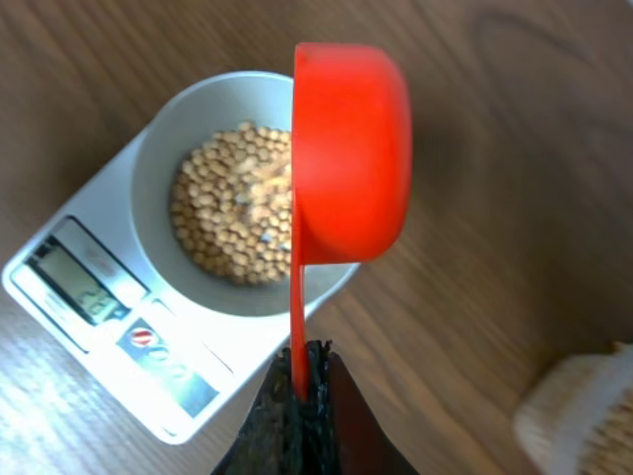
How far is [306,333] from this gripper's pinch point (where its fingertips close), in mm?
193

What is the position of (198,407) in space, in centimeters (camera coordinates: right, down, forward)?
(-7.2, 10.3, 25.6)

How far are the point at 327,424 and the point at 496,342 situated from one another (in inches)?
10.74

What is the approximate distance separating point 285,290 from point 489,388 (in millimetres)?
173

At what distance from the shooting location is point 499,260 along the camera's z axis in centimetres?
31.0

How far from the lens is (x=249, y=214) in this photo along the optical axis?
0.780 feet

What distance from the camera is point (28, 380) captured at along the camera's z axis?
25.9 centimetres

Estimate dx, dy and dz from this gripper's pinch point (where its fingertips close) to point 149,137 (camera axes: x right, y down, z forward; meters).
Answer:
(-0.073, -0.081, 0.102)

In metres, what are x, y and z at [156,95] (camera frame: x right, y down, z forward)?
(-0.108, -0.096, 0.281)

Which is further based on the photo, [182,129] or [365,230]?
[182,129]

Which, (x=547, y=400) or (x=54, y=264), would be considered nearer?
(x=54, y=264)

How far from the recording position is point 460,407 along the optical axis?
11.78 inches

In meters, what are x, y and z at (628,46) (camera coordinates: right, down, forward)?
(0.238, -0.146, 0.337)

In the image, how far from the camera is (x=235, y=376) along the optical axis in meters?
0.26

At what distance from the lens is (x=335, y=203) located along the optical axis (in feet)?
0.32

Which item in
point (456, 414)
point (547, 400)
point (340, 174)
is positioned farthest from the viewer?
point (456, 414)

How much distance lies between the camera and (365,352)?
292mm

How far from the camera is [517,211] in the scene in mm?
315

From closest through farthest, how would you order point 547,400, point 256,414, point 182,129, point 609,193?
point 256,414 → point 182,129 → point 547,400 → point 609,193

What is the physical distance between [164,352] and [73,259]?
7.9cm

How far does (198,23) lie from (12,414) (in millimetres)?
283

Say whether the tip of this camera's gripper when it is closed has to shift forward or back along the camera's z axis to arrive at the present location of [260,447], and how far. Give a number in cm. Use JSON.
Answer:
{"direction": "back", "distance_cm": 3.1}

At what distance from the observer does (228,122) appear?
236mm

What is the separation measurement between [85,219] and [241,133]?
0.355 feet

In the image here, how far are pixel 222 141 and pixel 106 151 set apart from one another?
0.302 ft

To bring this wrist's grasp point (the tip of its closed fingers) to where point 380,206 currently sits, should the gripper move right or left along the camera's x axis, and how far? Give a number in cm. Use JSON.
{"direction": "right", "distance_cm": 2.0}

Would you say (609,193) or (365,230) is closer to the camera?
(365,230)
